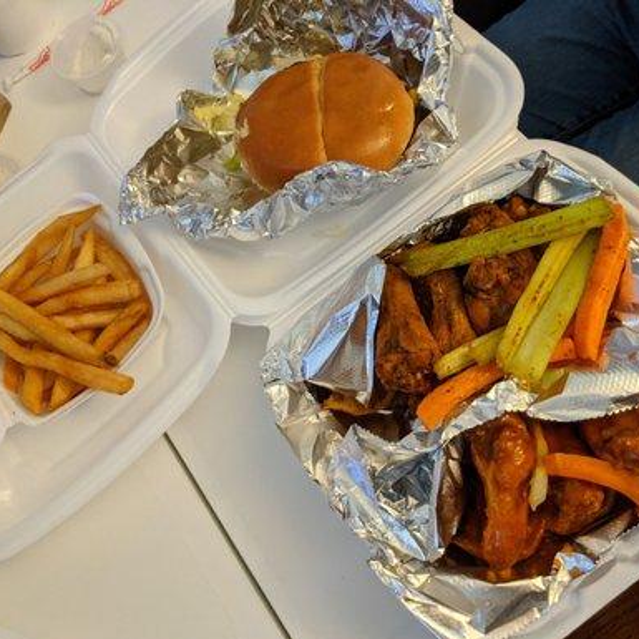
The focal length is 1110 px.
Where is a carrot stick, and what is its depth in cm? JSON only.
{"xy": [601, 286], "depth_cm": 64.5}
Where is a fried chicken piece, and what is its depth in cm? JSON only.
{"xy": [505, 490], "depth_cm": 62.9}
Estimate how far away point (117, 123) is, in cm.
80.6
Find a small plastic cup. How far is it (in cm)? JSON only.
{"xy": [87, 53], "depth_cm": 83.1}
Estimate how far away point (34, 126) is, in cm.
83.9
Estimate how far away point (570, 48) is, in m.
0.835
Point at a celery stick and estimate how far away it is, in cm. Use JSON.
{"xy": [508, 238], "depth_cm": 66.9}
